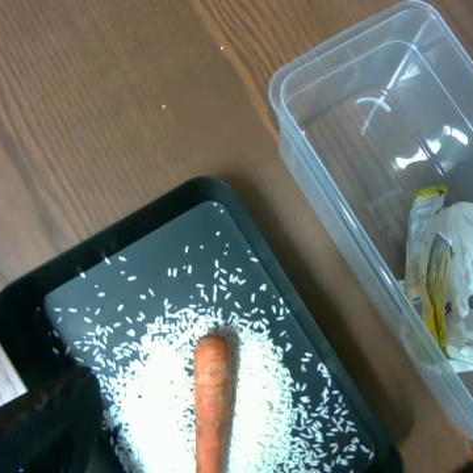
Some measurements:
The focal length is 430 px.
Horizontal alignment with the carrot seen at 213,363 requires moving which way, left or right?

left

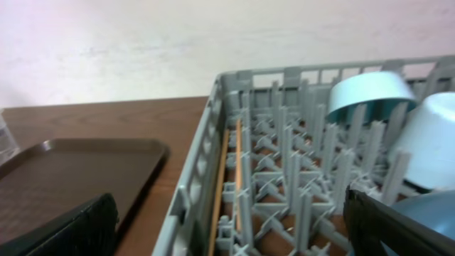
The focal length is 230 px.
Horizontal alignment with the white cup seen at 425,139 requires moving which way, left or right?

right

